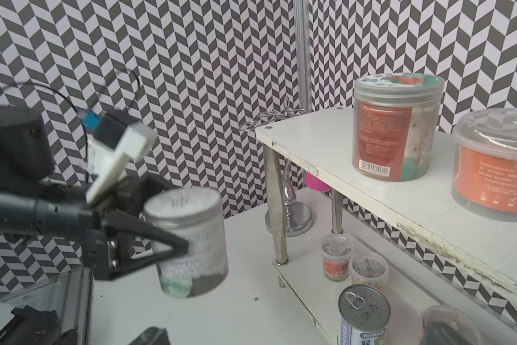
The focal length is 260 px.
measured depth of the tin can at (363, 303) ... 39.3cm
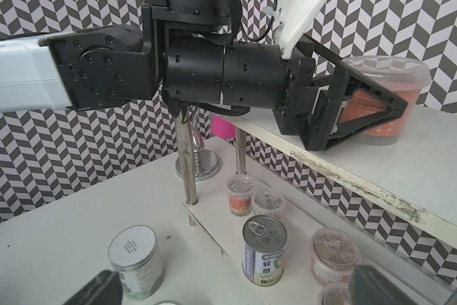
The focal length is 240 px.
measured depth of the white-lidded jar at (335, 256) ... 38.5cm
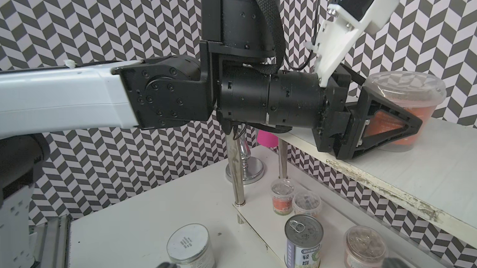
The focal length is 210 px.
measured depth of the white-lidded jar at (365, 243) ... 39.9cm
